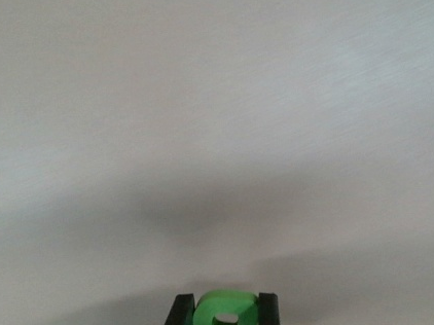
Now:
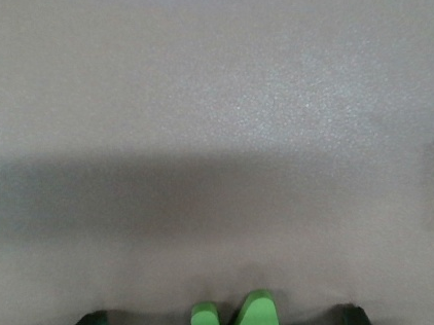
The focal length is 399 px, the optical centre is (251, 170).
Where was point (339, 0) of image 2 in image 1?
out of view
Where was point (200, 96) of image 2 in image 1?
out of view
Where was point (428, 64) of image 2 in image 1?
out of view
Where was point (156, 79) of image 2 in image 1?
out of view
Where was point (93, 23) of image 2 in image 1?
out of view
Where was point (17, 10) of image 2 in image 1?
out of view
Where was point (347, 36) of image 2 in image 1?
out of view
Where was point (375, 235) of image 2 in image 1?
out of view
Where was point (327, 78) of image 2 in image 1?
out of view
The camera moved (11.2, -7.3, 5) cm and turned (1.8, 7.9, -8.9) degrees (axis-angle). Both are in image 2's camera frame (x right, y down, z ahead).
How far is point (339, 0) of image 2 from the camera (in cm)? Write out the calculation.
In image 1: out of view, so can't triangulate
Estimated depth ~ 13.9 cm
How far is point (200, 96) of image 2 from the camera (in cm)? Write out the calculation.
In image 1: out of view, so can't triangulate
Estimated depth ~ 13.8 cm
